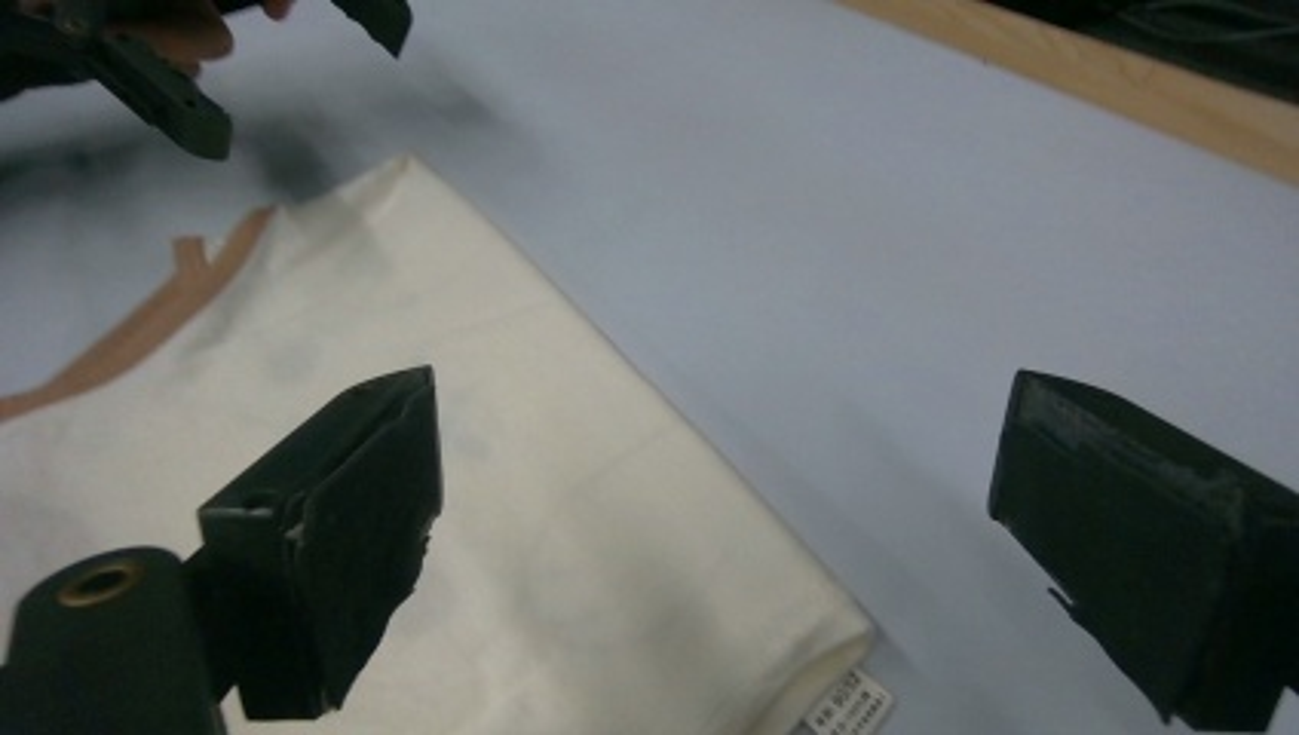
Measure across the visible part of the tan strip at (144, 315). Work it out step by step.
Real size ≈ 11.4 cm
Edges: (42, 407), (264, 209)
Size in the image = sqrt((264 - 42)^2 + (407 - 209)^2) = 297 px
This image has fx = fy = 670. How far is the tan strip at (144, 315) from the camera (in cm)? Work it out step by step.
Depth = focal length * real size / size in the image = 670 * 11.4 / 297 = 25.7 cm
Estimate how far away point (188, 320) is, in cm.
26.6
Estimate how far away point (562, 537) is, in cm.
19.1
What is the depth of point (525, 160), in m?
0.32
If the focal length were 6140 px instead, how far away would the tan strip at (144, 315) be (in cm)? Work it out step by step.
Depth = focal length * real size / size in the image = 6140 * 11.4 / 297 = 235.7 cm
